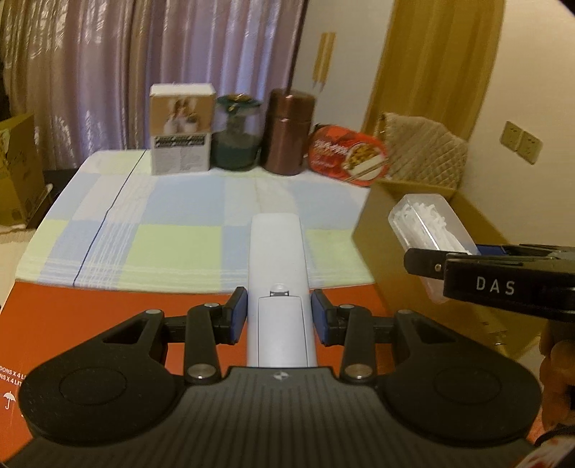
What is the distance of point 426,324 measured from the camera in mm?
82

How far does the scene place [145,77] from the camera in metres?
1.08

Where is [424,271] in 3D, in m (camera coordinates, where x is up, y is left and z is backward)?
(-0.026, -0.090, -0.149)

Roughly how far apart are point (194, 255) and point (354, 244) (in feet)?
0.90

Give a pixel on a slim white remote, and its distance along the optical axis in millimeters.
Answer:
(280, 288), 153 millimeters

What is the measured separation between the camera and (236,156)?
58.1cm

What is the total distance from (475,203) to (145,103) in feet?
5.24

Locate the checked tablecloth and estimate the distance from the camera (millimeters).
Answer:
(180, 230), 421 millimeters

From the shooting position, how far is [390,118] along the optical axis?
65.4 centimetres

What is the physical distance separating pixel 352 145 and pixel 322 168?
0.09 m

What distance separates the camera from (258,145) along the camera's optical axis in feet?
1.98

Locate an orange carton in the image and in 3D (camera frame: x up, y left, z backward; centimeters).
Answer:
(89, 310), at (-10.4, 24.7, -27.1)

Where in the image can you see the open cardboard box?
[403,259]

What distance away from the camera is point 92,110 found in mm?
1114

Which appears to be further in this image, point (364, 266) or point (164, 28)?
point (164, 28)

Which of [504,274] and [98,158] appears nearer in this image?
[504,274]

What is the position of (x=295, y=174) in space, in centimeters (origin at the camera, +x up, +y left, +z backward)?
(13.4, -3.5, -64.2)

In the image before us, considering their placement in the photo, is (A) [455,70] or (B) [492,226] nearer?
(B) [492,226]

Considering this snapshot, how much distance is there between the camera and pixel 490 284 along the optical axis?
0.288 feet

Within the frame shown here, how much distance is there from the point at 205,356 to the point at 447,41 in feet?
3.13

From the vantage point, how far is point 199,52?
1.11 meters
